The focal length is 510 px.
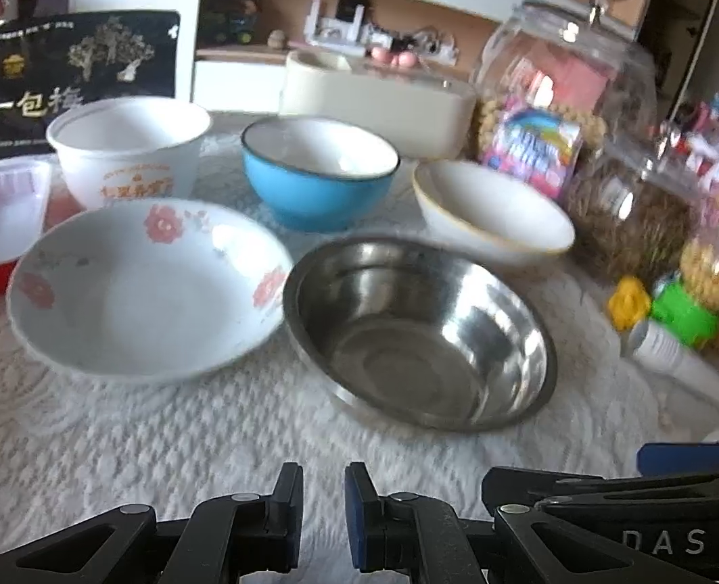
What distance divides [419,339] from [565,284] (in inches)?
8.94

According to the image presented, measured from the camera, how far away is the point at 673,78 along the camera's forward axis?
199.6cm

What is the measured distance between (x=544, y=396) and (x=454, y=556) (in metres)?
0.205

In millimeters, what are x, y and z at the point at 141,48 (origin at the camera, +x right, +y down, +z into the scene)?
(-240, -287, 495)

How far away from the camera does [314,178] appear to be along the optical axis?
0.392 m

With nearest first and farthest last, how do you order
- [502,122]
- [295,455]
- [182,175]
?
[295,455] → [182,175] → [502,122]

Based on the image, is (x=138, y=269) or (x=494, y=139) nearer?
(x=138, y=269)

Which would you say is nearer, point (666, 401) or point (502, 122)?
point (666, 401)

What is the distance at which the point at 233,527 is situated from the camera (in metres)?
0.084

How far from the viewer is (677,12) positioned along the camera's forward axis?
178.3cm

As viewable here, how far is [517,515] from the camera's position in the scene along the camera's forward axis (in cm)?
8.9

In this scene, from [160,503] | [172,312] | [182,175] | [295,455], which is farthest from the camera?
[182,175]

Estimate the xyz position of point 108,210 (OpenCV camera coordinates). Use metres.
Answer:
(-0.194, -0.068, 0.360)

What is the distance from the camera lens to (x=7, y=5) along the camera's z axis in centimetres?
112.0

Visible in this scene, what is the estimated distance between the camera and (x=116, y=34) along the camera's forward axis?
18.45 inches

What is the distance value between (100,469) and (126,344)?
3.71 inches

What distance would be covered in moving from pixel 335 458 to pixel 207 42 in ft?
5.803

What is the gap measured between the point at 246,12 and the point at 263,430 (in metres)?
1.785

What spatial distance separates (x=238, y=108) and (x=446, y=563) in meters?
1.873

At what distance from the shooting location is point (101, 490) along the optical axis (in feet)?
0.723

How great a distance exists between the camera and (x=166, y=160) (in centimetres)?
38.3

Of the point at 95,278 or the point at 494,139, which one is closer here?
the point at 95,278

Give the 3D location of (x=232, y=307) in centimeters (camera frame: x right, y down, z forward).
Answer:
(-8.8, 1.0, 34.3)
